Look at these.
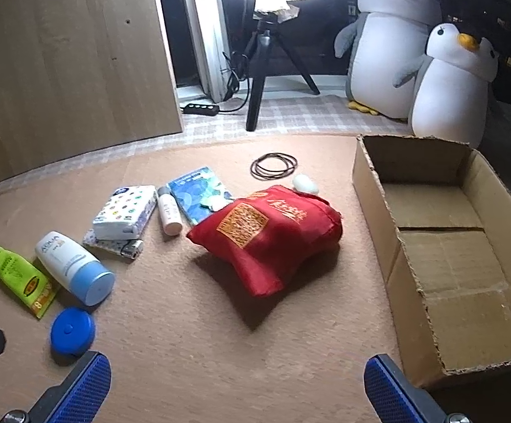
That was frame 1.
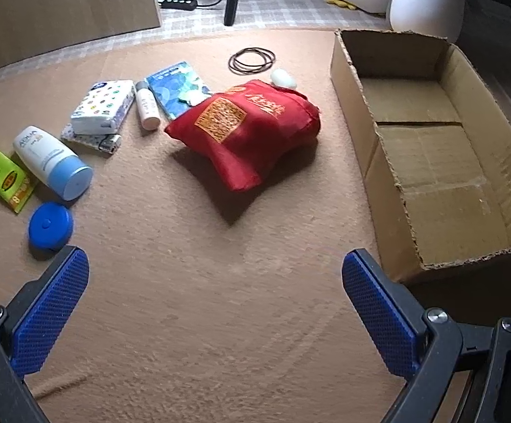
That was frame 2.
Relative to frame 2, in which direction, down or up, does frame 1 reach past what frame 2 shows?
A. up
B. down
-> A
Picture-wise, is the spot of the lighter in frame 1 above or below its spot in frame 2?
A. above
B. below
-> B
